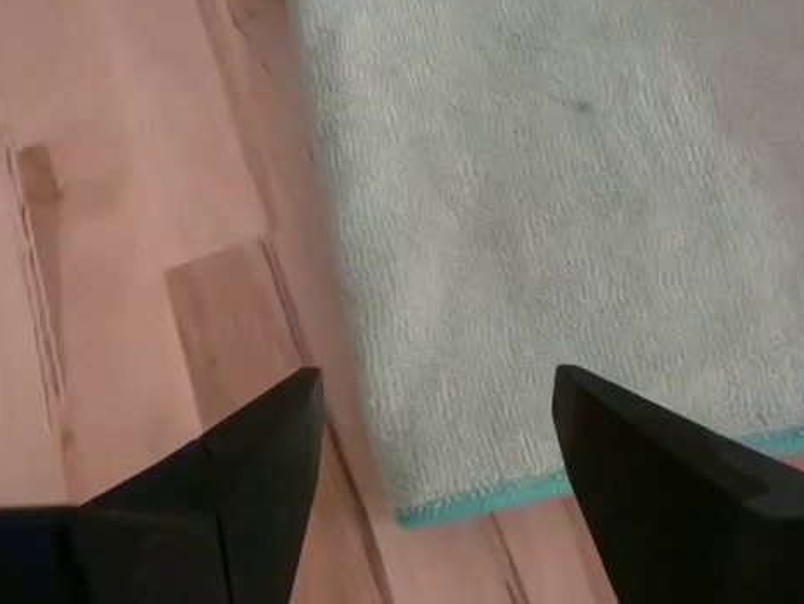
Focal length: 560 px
How far does the hand have to reach forward to get level with the light green towel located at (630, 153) in cm? Leave out the unit.
=> 8.4
tell me up or down in the wrist image to point at the light green towel
=> up
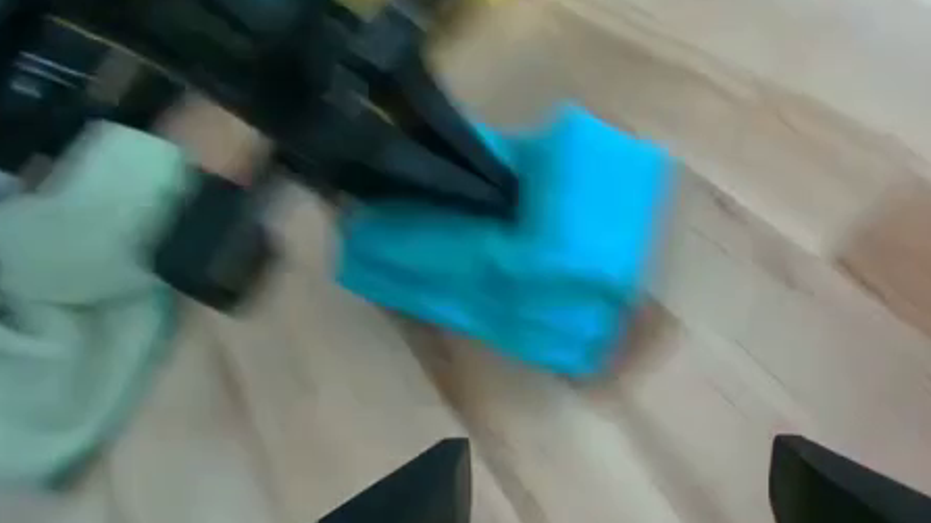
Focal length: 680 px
How far does the hand have to reach forward to get level with the light green towel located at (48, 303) in cm? Leave out the unit.
=> 29.0
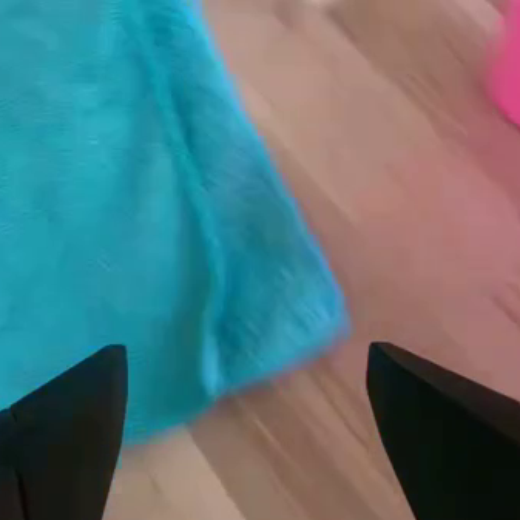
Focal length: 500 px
How far does the hand have to reach forward to get level with the teal towel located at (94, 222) in cm? Leave out the unit.
=> 9.1
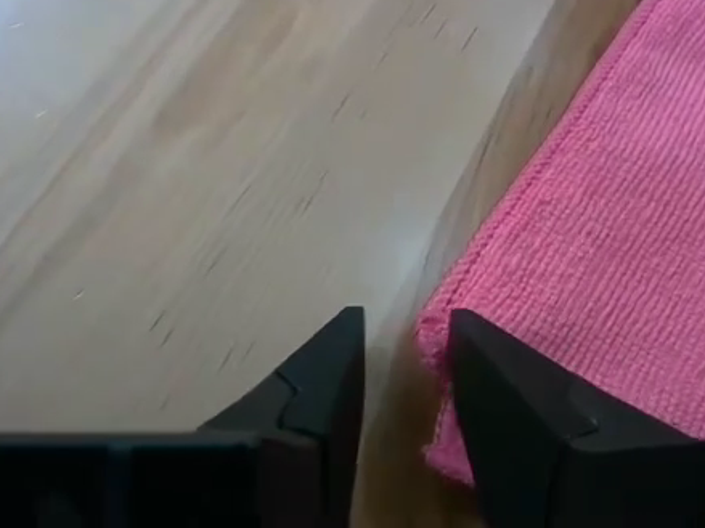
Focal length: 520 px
How far does the hand have to reach forward to get level with the towel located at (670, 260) in cm? Leave out the unit.
=> 1.6
